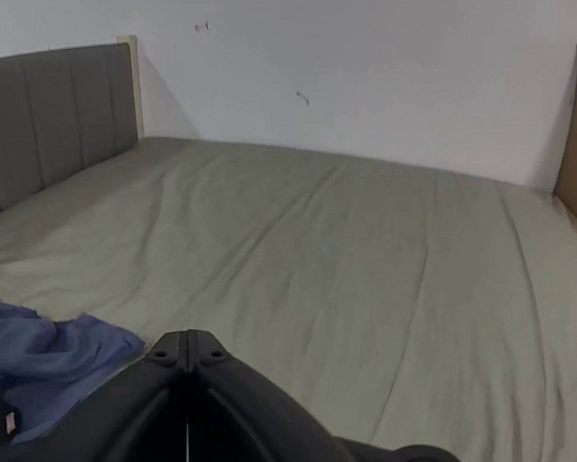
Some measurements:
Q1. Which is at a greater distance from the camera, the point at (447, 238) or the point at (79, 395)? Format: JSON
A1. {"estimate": "point at (447, 238)"}

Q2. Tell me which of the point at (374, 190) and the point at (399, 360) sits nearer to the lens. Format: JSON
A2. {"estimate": "point at (399, 360)"}

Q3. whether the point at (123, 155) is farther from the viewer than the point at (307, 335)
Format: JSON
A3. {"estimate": true}

